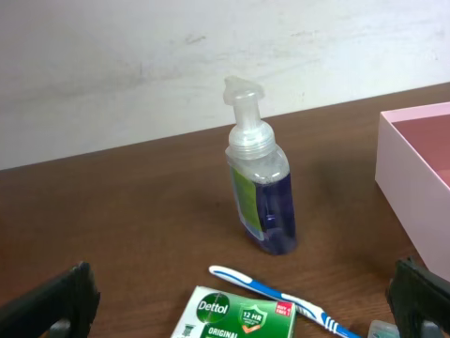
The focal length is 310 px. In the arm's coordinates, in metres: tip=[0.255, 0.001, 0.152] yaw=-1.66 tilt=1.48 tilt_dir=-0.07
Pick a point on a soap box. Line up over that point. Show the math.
Soap box: pixel (222, 314)
Spot straight below the gripper: below the picture
Gap right in the picture ≈ -0.041 m
Gap up in the picture ≈ 0.079 m
Picture right, in the arm's axes = (cos(yaw), sin(yaw)) = (cos(-1.66), sin(-1.66)) = (-0.089, -0.996)
Picture up, in the arm's axes = (-sin(yaw), cos(yaw)) = (0.996, -0.089)
Move = gap right * picture right + gap up * picture up = -0.041 * (-0.089, -0.996) + 0.079 * (0.996, -0.089) = (0.082, 0.034) m
New position = tip + move = (0.255, 0.001) + (0.082, 0.034) = (0.337, 0.035) m
Length of the move = sqrt(0.082^2 + 0.034^2) = 0.089 m
Already lined up (within 0.02 m)? 0.089 >= 0.02, so no
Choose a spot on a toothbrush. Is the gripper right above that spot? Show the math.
Toothbrush: pixel (312, 311)
Spot straight below the gripper: below the picture
Gap right in the picture ≈ 0.029 m
Gap up in the picture ≈ 0.087 m
Picture right, in the arm's axes = (cos(yaw), sin(yaw)) = (cos(-1.66), sin(-1.66)) = (-0.089, -0.996)
Picture up, in the arm's axes = (-sin(yaw), cos(yaw)) = (0.996, -0.089)
Move = gap right * picture right + gap up * picture up = 0.029 * (-0.089, -0.996) + 0.087 * (0.996, -0.089) = (0.084, -0.037) m
New position = tip + move = (0.255, 0.001) + (0.084, -0.037) = (0.339, -0.036) m
Length of the move = sqrt(0.084^2 + (-0.037)^2) = 0.092 m
Lined up (within 0.02 m)? 0.092 >= 0.02, so no
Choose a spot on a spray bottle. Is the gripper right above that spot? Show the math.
Spray bottle: pixel (260, 170)
Spot straight below the gripper: below the picture
Gap right in the picture ≈ 0.002 m
Gap up in the picture ≈ 0.161 m
Picture right, in the arm's axes = (cos(yaw), sin(yaw)) = (cos(-1.66), sin(-1.66)) = (-0.089, -0.996)
Picture up, in the arm's axes = (-sin(yaw), cos(yaw)) = (0.996, -0.089)
Move = gap right * picture right + gap up * picture up = 0.002 * (-0.089, -0.996) + 0.161 * (0.996, -0.089) = (0.160, -0.016) m
New position = tip + move = (0.255, 0.001) + (0.160, -0.016) = (0.415, -0.015) m
Length of the move = sqrt(0.160^2 + (-0.016)^2) = 0.161 m
Lined up (within 0.02 m)? 0.161 >= 0.02, so no
